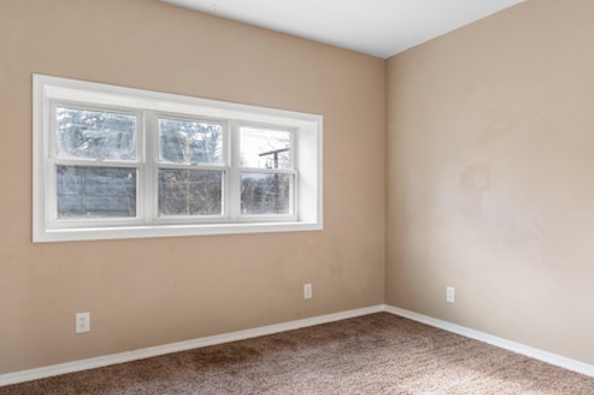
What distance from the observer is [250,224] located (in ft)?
11.9

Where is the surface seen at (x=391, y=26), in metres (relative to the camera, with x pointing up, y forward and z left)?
(1.36, 3.47, -0.76)

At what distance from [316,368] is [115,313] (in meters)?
1.38

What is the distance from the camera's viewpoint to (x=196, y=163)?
3525 mm

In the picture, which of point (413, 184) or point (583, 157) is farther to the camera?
point (413, 184)

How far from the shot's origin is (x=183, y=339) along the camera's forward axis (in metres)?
3.22

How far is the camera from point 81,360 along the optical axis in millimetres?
2870

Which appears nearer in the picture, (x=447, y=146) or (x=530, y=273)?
(x=530, y=273)

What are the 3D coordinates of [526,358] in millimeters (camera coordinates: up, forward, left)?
(-1104, 2859, -1571)

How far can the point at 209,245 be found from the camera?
334 cm

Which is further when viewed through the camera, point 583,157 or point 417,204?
point 417,204

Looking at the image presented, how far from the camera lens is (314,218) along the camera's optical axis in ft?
12.6

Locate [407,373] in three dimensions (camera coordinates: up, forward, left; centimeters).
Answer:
(-111, 270, -70)

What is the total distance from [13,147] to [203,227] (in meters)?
1.25

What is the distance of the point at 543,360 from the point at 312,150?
2.41 m

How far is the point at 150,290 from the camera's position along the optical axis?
3.10 m

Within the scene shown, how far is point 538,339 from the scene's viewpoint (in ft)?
9.43

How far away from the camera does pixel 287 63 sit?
368cm

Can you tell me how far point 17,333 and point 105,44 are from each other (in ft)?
6.10

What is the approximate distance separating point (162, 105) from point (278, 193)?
125 centimetres

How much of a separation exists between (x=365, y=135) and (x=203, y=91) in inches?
61.8
